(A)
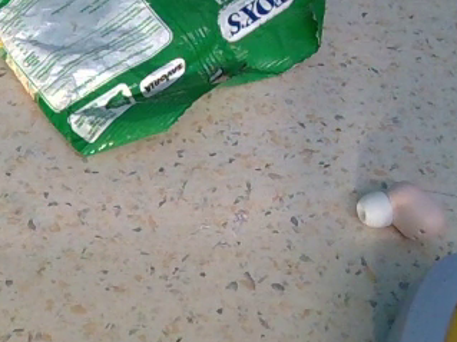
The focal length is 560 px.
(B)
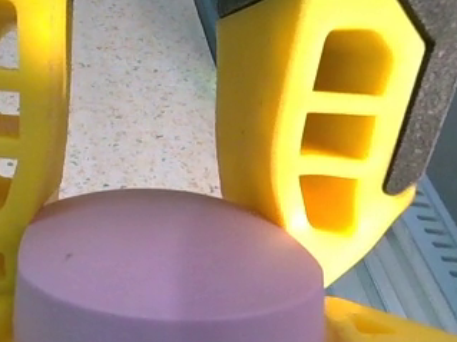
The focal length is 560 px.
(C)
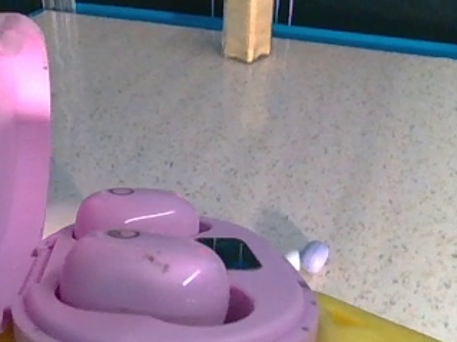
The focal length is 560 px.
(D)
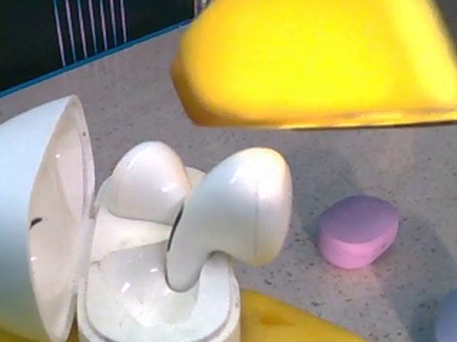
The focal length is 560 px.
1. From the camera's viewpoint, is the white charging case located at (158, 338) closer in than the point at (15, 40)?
Yep
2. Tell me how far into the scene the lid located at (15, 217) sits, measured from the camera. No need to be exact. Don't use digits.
Six centimetres
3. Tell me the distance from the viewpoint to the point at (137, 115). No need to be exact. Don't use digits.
Fifty-six centimetres
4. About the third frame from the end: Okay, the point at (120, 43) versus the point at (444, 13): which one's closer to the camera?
The point at (444, 13)
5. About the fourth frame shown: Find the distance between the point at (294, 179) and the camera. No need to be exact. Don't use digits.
Forty-six centimetres
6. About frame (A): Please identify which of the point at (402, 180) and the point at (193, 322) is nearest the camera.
The point at (193, 322)
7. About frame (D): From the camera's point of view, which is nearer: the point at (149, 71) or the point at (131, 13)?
The point at (149, 71)
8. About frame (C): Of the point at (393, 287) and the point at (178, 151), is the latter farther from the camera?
Yep
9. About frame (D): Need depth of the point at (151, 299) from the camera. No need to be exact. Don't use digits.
Seven centimetres
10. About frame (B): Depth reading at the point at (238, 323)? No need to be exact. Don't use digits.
Six centimetres
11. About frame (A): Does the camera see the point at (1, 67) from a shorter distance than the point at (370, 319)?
Nope
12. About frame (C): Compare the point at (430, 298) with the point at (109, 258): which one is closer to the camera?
The point at (109, 258)
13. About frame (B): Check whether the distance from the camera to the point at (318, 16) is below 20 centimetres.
Yep
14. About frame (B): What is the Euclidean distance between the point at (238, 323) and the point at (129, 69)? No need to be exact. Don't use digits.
Thirty-seven centimetres
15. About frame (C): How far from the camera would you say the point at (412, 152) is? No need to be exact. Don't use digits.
Forty-six centimetres
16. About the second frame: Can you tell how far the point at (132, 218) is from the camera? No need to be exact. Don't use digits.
Eight centimetres
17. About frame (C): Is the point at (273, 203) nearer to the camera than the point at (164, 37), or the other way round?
The point at (273, 203)
